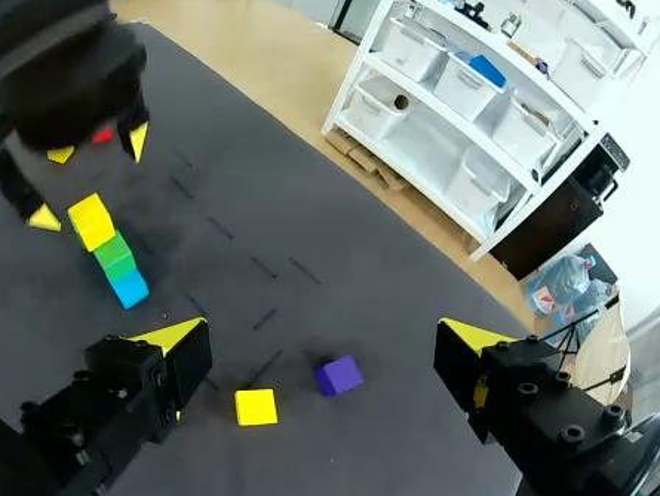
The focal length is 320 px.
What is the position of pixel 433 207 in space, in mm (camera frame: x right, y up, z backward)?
(583, 222, -1686)

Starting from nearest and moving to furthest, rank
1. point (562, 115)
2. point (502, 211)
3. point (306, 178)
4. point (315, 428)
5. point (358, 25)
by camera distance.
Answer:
point (315, 428) < point (306, 178) < point (562, 115) < point (502, 211) < point (358, 25)

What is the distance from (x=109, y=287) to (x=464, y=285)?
1.488 feet

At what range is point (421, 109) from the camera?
1747 mm

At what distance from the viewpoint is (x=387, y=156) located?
1541 mm

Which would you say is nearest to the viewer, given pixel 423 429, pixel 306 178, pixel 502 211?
pixel 423 429

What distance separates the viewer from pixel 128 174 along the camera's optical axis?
330 mm

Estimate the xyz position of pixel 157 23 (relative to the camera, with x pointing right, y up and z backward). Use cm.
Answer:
(-142.9, 177.6, -177.2)

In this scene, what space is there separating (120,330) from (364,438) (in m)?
0.26

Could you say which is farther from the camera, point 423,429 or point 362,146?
point 362,146

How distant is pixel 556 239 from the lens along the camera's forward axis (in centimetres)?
133.0

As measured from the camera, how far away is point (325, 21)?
2.77 metres

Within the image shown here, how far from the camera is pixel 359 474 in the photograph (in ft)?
0.81

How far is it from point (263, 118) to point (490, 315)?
0.47 metres

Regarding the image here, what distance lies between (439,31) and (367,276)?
162.2 centimetres

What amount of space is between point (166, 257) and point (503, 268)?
5.774 ft

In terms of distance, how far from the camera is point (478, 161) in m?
1.46

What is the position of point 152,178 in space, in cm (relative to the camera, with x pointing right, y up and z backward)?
(-22.3, 8.1, -34.1)

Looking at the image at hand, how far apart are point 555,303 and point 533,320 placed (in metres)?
0.16

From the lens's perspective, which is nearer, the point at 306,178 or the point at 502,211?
the point at 306,178

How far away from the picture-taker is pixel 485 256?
1609 mm

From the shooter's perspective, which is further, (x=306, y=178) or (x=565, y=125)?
(x=565, y=125)

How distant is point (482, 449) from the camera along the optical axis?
29.5cm
